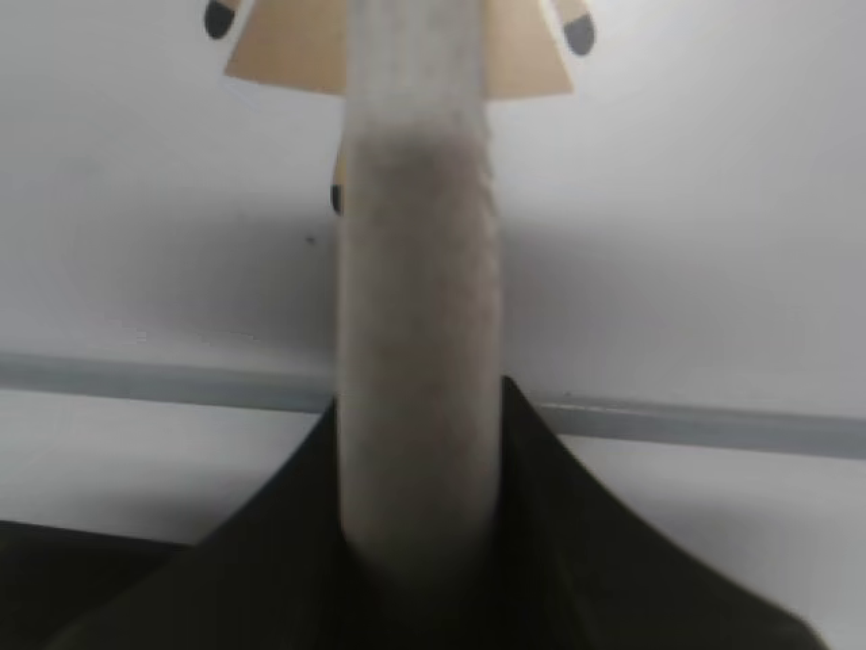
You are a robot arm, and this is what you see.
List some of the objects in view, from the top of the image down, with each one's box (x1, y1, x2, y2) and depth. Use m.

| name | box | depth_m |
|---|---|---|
| white panel | [0, 0, 866, 417] | 0.117 |
| white panel | [0, 391, 866, 650] | 0.134 |

